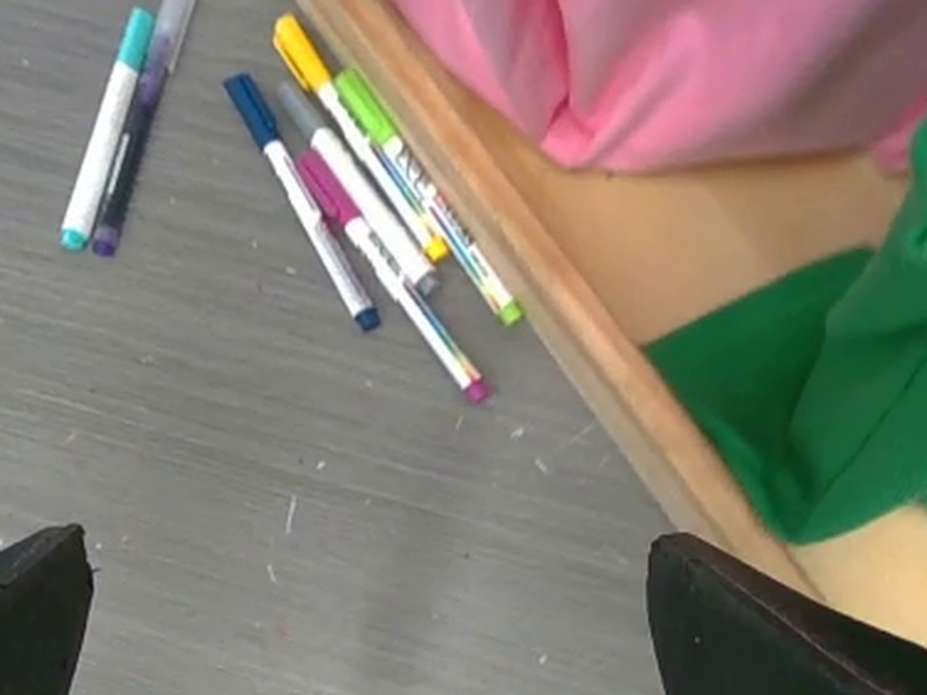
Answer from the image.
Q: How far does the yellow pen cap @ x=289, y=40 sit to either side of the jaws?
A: Left by 4.0 centimeters.
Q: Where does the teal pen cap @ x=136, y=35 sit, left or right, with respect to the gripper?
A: Left.
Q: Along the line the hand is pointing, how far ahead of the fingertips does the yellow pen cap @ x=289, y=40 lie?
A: 35.2 centimeters.
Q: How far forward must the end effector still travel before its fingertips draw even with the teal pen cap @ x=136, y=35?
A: 36.2 centimeters.
